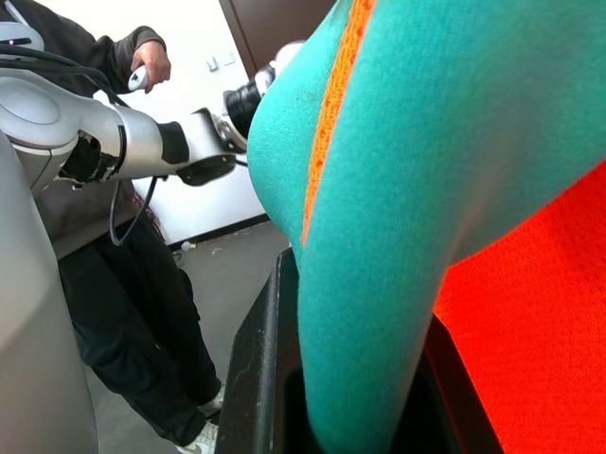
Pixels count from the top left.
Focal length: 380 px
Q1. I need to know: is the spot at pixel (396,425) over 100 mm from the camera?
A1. no

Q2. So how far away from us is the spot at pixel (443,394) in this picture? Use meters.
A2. 0.061 m

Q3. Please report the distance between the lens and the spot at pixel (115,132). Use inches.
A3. 12.6 in

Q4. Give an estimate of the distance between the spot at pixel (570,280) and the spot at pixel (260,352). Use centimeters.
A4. 9.3 cm

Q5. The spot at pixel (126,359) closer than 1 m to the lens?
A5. yes

